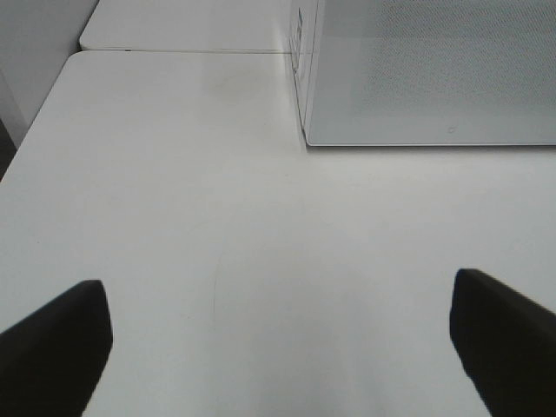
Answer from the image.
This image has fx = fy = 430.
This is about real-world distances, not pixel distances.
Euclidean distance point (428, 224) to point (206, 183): 24.8cm
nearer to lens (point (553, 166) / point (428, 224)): point (428, 224)
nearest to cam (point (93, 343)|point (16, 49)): point (93, 343)
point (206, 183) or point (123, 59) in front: point (206, 183)
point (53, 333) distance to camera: 9.3cm
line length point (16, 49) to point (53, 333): 54.3cm
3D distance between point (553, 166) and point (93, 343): 57.2cm
